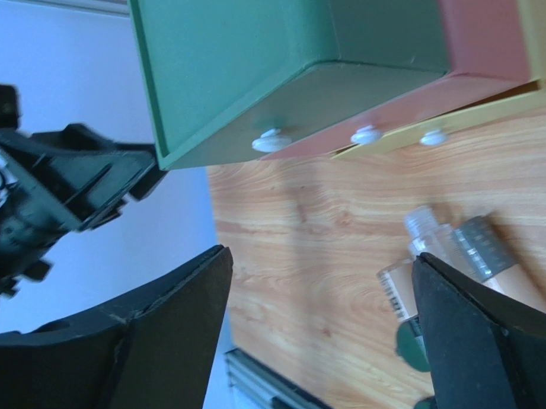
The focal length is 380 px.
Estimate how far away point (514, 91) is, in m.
0.212
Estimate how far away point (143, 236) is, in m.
0.739
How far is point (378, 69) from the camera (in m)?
0.135
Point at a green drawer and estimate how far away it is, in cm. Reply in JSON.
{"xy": [258, 66], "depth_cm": 14.5}
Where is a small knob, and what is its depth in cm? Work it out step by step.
Position in the image: (369, 134)
Edge pixels: (350, 139), (380, 131)
Apparent span = sqrt((380 - 350)^2 + (139 - 131)^2) = 31 px
Physical span: about 2.0 cm
Distance from the camera = focal length * physical span / apparent span = 380 * 2.0 / 31 = 24.5 cm
